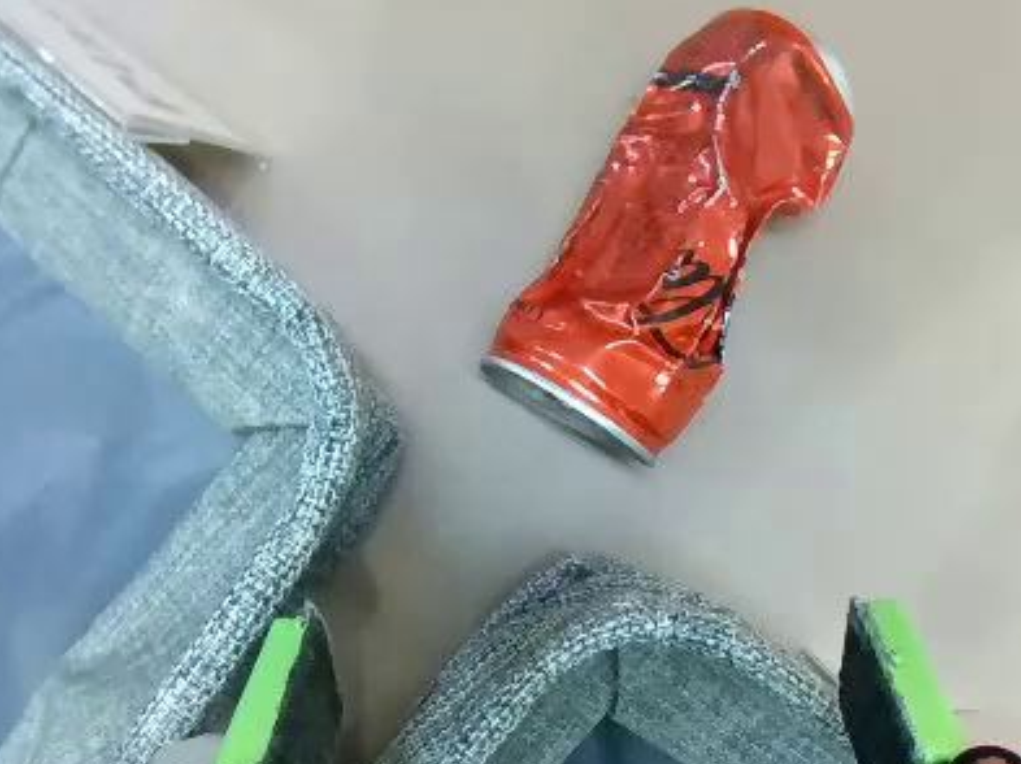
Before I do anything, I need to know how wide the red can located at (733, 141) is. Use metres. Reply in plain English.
Around 0.046 m across.
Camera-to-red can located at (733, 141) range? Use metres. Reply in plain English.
0.239 m, roughly.
